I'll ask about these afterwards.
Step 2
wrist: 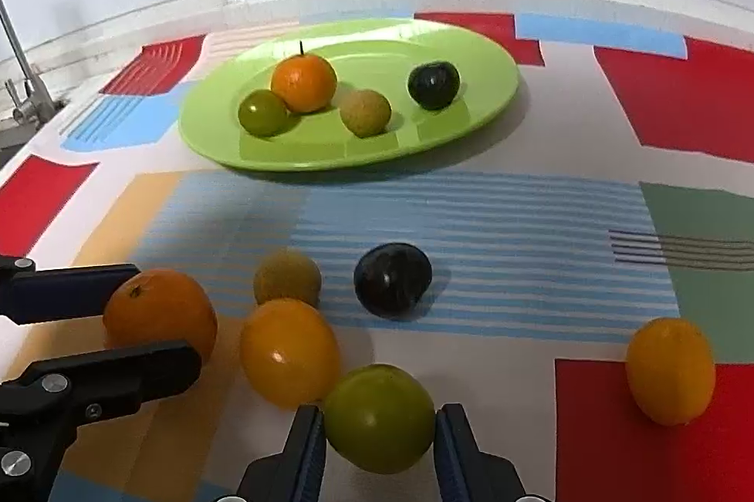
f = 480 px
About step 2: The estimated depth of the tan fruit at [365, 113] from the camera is 9.3 inches.
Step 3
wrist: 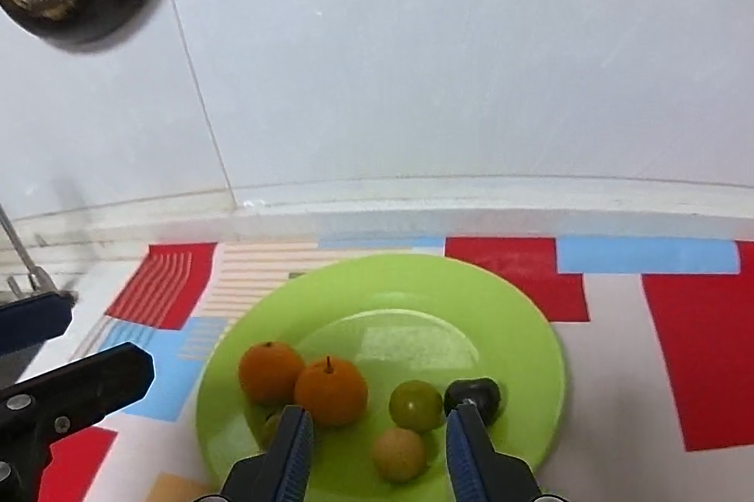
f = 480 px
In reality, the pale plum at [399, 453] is 1.1 inches wide.
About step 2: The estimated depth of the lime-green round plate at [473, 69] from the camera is 11.0 inches.
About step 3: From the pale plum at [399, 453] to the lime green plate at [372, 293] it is 5.5 inches.
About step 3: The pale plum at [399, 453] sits 8.7 inches from the camera.
